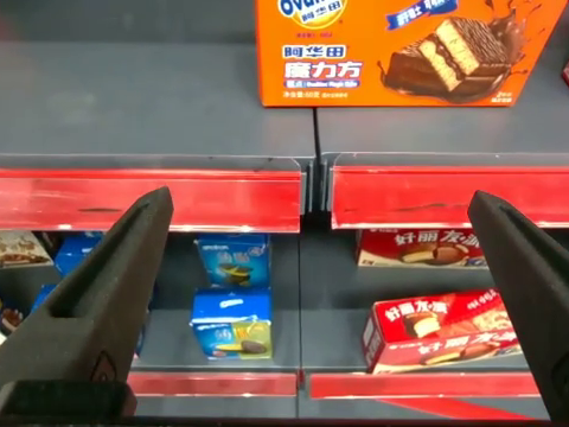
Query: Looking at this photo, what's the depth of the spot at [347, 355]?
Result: 60.2 cm
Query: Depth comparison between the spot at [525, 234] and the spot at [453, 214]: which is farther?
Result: the spot at [453, 214]
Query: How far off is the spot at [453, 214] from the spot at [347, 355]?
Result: 41.9 cm
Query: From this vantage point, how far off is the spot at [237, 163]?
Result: 24.4 cm
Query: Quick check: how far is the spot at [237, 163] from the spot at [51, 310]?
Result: 17.5 cm
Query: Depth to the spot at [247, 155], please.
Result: 24.3 cm
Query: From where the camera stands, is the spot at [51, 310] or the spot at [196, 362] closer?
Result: the spot at [51, 310]
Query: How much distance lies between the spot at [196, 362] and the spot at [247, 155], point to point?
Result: 46.9 cm
